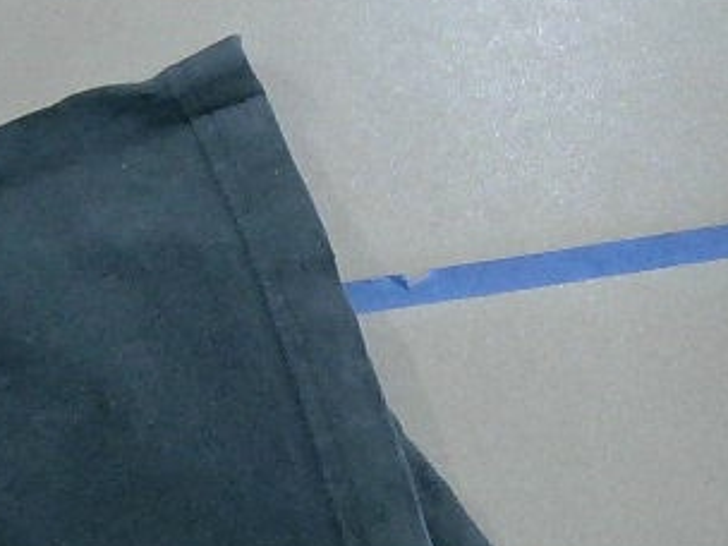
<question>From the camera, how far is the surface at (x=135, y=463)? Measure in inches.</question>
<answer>Its depth is about 11.2 inches.</answer>
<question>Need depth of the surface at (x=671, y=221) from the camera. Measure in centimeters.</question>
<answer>31.9 centimeters from the camera.</answer>
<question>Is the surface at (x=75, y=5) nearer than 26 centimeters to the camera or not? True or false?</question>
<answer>false</answer>
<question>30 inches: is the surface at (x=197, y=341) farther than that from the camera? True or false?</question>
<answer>false</answer>
